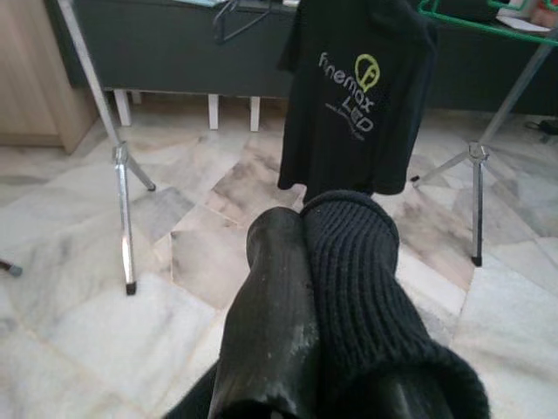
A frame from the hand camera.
Of pixel 335,264 and pixel 452,205, nearest the camera position is pixel 335,264.
In camera coordinates, pixel 364,123 has a depth of 78.3 cm.
When pixel 362,346 and pixel 437,240 are compared by distance to the camera, the closer is pixel 362,346.
The depth at pixel 526,245 is 121.2 cm.
